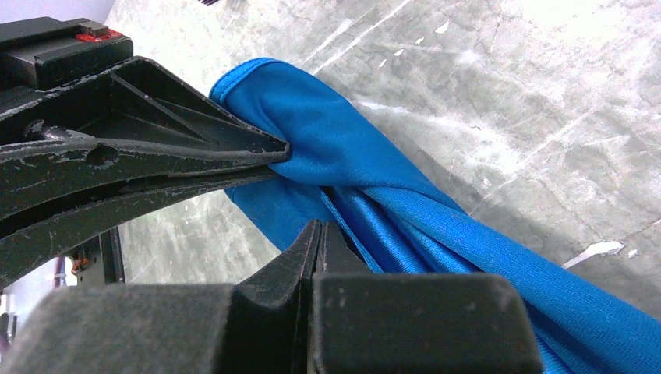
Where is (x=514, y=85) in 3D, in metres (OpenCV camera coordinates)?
(0.064, -0.036, 0.122)

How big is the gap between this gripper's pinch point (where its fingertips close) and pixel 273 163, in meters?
0.040

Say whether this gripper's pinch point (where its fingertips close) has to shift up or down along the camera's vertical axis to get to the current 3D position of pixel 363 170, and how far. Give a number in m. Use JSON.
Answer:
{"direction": "up", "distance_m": 0.025}

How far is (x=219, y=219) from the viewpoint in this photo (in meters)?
0.225

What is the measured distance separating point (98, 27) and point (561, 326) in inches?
7.85

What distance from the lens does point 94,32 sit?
0.438 feet

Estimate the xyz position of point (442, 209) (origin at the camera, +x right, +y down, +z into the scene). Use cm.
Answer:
(3.8, 0.9, 12.1)

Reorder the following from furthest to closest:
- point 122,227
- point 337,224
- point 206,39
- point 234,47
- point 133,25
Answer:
point 133,25 > point 122,227 > point 206,39 > point 234,47 > point 337,224

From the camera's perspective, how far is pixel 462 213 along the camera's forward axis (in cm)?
12.0

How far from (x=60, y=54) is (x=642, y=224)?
0.628 ft

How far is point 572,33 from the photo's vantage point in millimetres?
113

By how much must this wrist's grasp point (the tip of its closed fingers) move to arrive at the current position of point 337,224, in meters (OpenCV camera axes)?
(0.006, -0.002, 0.000)

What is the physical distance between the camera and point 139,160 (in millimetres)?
119

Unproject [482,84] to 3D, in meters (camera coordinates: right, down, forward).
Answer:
(0.056, -0.039, 0.129)

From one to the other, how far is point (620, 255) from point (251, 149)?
0.141 meters

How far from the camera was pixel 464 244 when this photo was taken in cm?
11.4

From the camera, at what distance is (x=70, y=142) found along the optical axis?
0.101 meters

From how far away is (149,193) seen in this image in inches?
5.13

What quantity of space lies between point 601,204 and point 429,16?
0.100 m

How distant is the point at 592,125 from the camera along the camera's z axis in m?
0.106

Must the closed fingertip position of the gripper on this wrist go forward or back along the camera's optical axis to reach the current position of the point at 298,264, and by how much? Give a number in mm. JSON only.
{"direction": "back", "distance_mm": 57}

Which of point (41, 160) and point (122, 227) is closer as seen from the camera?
point (41, 160)

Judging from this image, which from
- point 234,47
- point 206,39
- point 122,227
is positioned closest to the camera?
point 234,47

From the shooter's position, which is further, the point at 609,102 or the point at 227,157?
the point at 227,157

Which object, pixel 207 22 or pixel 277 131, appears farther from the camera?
pixel 207 22

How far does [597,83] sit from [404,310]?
0.116 meters

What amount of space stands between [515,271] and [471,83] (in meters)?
0.072
